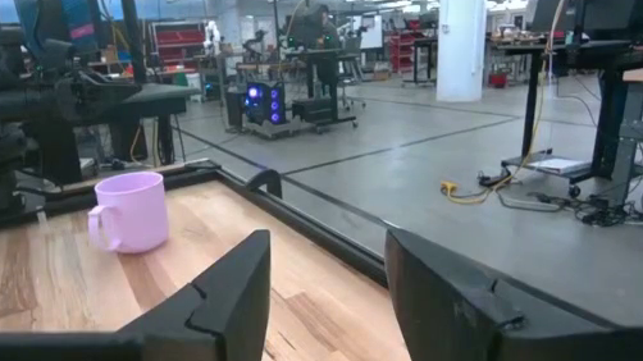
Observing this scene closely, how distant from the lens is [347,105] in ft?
18.66

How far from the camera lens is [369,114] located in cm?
562.5

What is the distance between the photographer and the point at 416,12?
243.57 inches

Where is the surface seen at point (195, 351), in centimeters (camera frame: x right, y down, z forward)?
(-1.7, 2.3, 5.5)

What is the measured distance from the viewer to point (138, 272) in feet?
1.60

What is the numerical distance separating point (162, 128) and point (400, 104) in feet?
16.18

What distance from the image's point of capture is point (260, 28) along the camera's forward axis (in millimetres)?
5402

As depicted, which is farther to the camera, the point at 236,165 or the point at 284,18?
the point at 284,18

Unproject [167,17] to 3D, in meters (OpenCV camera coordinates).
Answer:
(-1.988, -2.101, 5.139)

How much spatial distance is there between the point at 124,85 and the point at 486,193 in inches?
111.06

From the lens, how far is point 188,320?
6.0cm

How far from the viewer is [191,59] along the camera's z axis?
525.6 centimetres

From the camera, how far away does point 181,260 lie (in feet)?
1.68

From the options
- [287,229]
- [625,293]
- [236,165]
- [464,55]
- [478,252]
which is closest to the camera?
[287,229]

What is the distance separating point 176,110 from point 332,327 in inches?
37.11

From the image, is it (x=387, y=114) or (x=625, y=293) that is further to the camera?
(x=387, y=114)

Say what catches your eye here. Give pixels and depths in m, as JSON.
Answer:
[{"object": "lilac mug", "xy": [135, 211], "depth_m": 0.504}]

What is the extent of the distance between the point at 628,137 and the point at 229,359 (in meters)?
2.94
